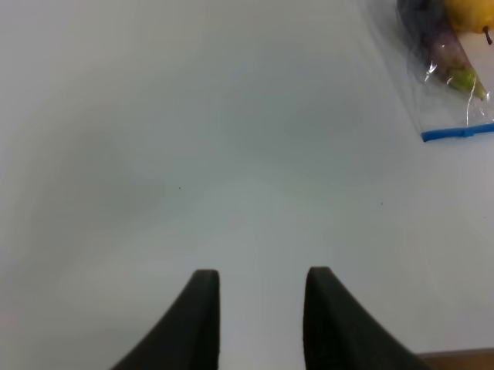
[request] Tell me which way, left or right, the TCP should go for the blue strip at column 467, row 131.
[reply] right
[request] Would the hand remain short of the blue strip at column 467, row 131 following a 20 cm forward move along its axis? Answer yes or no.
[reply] Yes.
